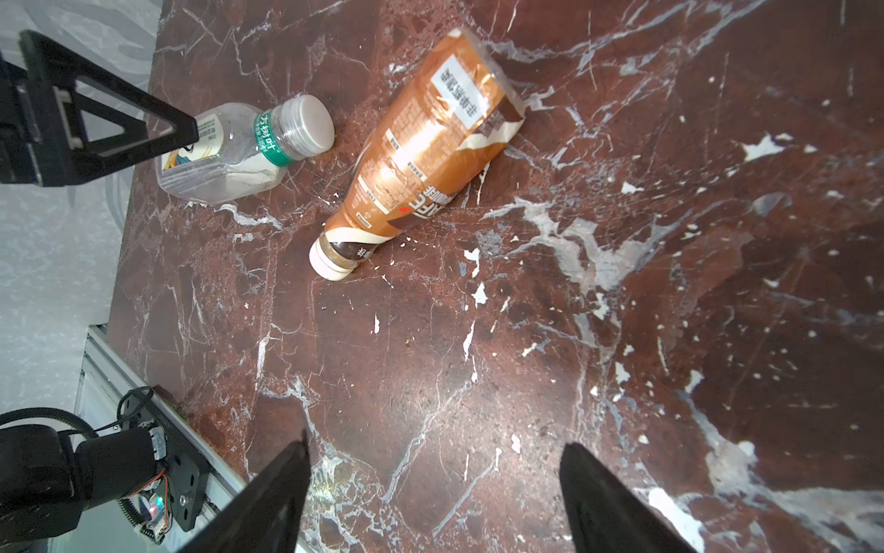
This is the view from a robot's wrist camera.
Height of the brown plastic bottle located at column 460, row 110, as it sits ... 6.5cm.
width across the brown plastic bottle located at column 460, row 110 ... 5.4cm.
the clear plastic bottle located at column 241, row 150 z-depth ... 25.0cm.
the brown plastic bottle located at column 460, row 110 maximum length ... 16.2cm.
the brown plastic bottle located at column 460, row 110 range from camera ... 14.1cm.
